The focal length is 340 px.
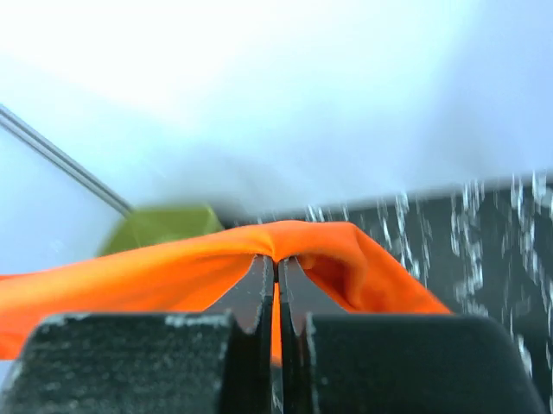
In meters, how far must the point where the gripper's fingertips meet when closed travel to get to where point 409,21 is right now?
0.46

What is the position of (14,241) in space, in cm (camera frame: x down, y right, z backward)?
(6.9, -60.1, -75.6)

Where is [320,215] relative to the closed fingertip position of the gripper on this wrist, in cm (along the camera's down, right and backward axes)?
(-0.8, 10.4, -71.6)

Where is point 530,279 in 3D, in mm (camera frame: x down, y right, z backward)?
(116, 424, -565)

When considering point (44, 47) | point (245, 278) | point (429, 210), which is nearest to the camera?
point (245, 278)

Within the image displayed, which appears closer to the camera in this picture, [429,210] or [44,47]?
[44,47]

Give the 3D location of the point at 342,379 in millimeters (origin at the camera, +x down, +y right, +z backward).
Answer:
(15, 6, -30)

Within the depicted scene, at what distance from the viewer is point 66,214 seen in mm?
868

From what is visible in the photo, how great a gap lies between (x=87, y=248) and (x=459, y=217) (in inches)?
36.03

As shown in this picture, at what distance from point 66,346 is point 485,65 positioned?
0.61 m

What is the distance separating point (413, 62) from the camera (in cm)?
51.2

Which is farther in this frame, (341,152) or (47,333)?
(341,152)

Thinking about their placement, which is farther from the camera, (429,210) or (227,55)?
(429,210)

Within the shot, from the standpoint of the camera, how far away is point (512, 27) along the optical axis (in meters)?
0.45

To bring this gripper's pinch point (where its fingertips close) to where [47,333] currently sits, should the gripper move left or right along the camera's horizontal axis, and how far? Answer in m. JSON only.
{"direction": "left", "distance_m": 0.021}

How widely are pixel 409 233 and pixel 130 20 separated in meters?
0.65

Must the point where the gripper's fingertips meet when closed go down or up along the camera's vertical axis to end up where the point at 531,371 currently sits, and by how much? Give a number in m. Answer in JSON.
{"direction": "down", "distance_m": 0.219}

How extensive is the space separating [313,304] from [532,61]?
58.4 centimetres

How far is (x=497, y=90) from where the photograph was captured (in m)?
0.53

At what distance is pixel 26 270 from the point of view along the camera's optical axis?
0.77 m

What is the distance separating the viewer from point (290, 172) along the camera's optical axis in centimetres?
77.2

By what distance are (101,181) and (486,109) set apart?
0.92 metres

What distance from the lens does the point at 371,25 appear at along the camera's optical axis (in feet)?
1.57

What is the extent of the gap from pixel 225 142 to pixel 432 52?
1.384ft

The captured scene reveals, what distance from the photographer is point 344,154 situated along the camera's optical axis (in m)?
0.70

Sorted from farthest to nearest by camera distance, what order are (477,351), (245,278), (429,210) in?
(429,210) > (245,278) > (477,351)

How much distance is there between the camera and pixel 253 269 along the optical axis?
4.47 inches
